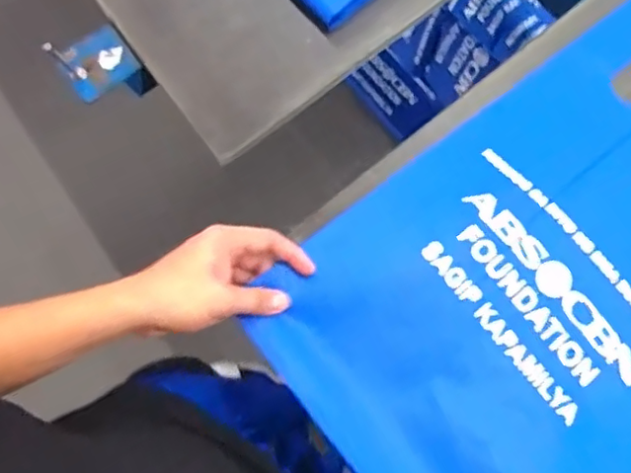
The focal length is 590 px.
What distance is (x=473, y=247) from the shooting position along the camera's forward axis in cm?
50.8

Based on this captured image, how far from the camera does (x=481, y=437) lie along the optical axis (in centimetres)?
48.3

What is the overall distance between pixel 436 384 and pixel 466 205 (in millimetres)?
154

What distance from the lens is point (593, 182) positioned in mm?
532

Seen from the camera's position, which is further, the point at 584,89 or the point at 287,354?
the point at 584,89

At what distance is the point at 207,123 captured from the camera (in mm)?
635

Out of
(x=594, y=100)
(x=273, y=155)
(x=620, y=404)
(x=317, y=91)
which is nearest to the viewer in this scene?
(x=620, y=404)

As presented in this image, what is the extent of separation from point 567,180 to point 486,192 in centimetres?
8.2

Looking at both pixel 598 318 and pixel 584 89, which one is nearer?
pixel 598 318

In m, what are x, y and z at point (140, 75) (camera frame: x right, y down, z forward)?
(-0.201, -0.190, 0.695)

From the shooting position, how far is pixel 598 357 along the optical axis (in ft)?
1.61

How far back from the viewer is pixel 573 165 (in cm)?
53.8

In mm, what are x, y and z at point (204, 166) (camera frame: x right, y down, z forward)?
(-355, -238, 1974)

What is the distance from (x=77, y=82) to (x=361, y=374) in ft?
1.50

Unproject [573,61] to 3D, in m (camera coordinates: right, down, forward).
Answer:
(0.272, -0.184, 0.580)

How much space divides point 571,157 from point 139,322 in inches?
15.91

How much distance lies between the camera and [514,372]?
1.615 feet

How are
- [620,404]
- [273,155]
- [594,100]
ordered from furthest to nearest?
[273,155] > [594,100] > [620,404]

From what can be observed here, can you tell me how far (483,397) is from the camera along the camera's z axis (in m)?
0.49

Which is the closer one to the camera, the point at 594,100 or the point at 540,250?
the point at 540,250

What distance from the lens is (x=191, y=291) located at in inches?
18.07

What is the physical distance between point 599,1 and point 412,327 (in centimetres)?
41.3

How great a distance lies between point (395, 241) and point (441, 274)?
48 millimetres
